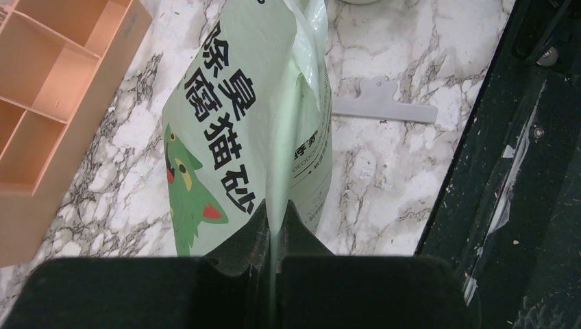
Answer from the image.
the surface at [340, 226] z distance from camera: 343 mm
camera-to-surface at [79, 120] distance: 324 mm
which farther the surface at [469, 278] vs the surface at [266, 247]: the surface at [469, 278]
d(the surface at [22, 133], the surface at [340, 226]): 347 mm
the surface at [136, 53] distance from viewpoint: 366 mm
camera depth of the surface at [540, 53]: 363 mm
